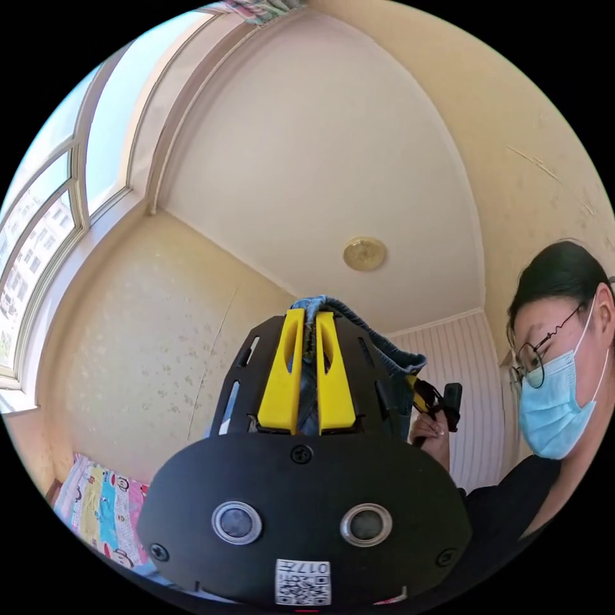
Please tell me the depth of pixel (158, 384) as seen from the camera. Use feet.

Looking through the camera, pixel (158, 384) is about 3.7 feet away.

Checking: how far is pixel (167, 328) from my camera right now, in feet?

From the viewpoint of this photo, pixel (167, 328) is 4.4 feet away.

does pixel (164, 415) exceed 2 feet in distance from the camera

yes

